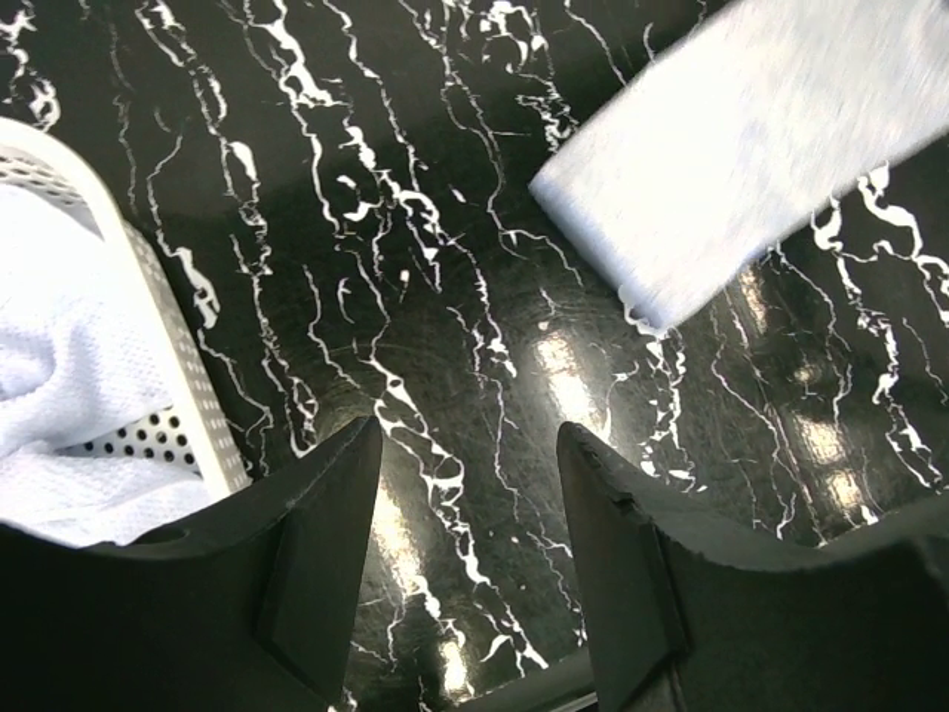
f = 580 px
1. What forward advance puts the fingertips level with the white towel seen at <80, 377>? Give it in centimeters. Answer in a sentence.
It's 13 cm.
2. How should I move, left or right, to get my gripper in line with the white towel seen at <80, 377>? Answer in a sentence.
I'm going with left.
3. Would you say the white perforated basket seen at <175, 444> is less than 50 cm from the gripper's fingertips?
Yep
